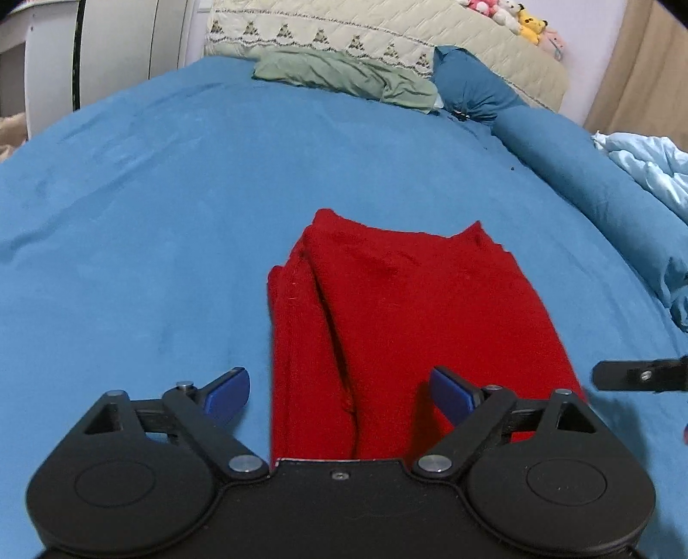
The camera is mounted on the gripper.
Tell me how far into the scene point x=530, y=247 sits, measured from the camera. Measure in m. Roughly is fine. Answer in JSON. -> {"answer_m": 0.39}
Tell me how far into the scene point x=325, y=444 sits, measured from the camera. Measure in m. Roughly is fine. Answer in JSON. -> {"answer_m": 0.13}
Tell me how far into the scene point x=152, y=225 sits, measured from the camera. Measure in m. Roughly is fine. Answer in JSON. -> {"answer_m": 0.23}
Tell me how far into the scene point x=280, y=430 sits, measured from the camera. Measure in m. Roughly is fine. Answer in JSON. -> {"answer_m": 0.14}
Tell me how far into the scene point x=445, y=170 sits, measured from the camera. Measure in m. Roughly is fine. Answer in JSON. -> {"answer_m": 0.51}
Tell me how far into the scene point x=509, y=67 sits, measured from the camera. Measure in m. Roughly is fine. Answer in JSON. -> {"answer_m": 1.13}
